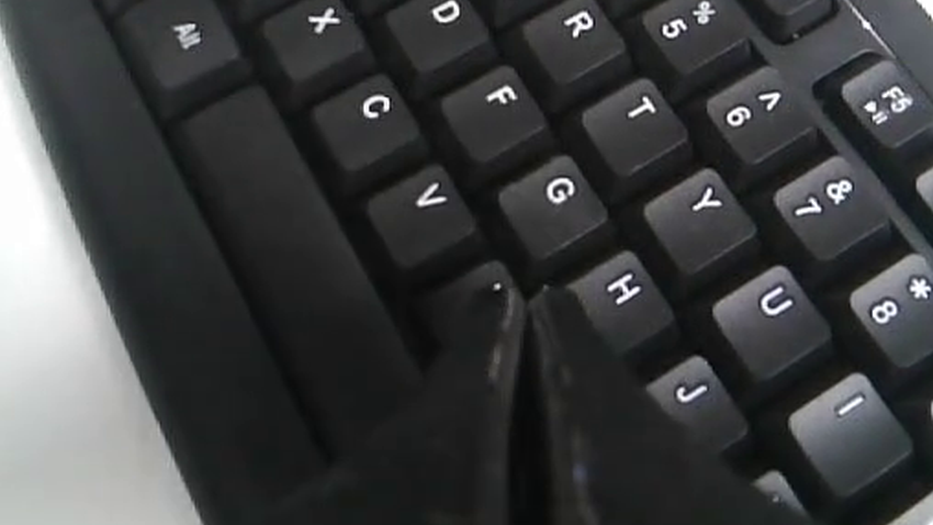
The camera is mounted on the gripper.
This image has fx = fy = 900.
**Question:** Where's the keyboard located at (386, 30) relative to the claw, left or right?
**Answer:** Left!

**Question:** Report the keyboard's offset above or below the gripper's aim line in the gripper frame. Answer in centimeters. Roughly is fine.
**Answer:** Offset is 4 centimetres up.

**Question:** Along the gripper's forward direction, how far do the fingertips have left to the keyboard? Answer in centimeters. Roughly is fine.
**Answer:** The keyboard: 5 centimetres.

